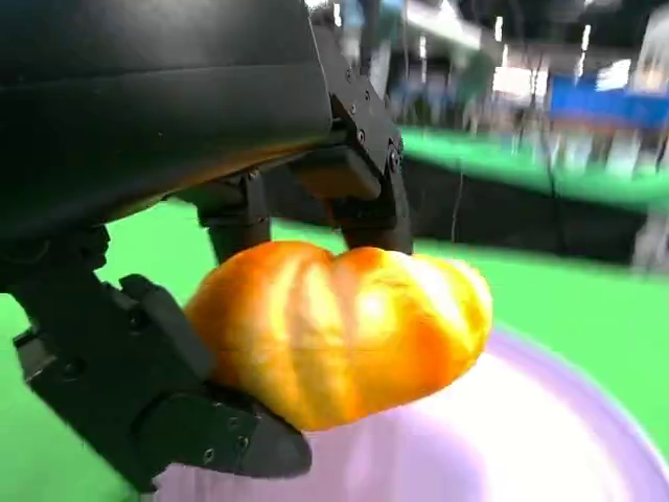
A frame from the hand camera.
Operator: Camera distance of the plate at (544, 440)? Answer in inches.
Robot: 7.4 inches
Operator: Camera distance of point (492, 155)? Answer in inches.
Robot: 36.0 inches
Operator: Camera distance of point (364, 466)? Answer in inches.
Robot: 6.5 inches
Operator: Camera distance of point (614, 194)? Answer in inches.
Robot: 29.8 inches
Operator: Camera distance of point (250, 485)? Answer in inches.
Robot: 5.9 inches
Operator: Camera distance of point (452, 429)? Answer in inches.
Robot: 7.5 inches
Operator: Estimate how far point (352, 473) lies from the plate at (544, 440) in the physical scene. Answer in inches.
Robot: 3.6 inches
